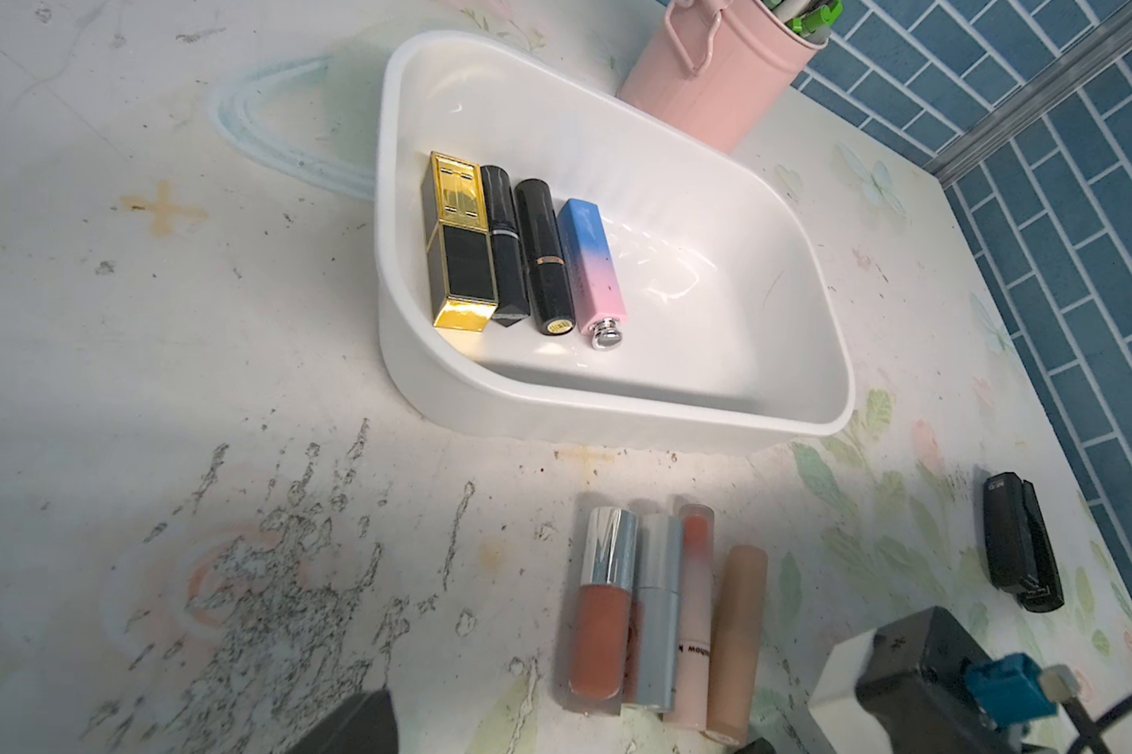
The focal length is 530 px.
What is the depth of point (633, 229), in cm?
33.7
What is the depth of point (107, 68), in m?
0.205
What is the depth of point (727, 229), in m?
0.353
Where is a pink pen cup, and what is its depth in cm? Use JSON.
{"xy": [720, 63], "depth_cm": 32.9}
